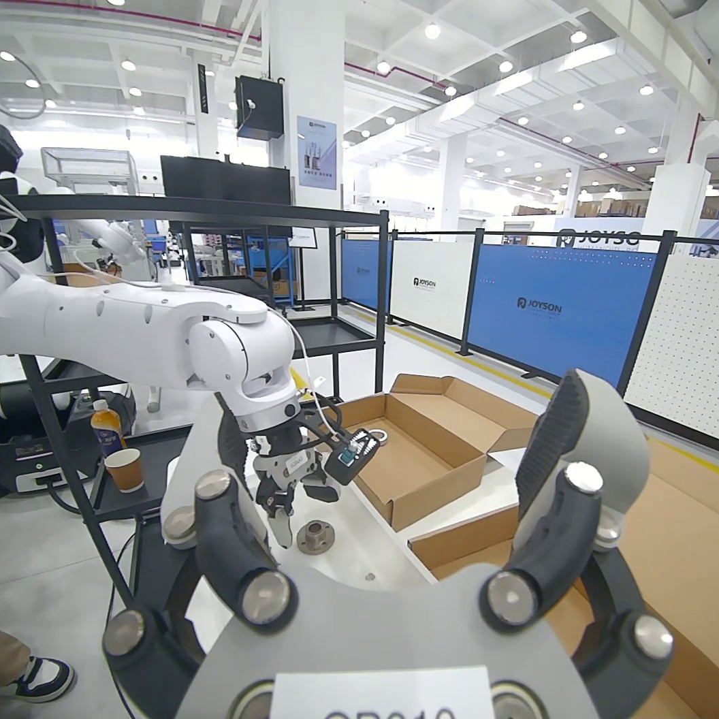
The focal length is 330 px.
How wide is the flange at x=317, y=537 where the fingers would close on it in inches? 2.1
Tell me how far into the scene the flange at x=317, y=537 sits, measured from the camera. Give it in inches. 17.2
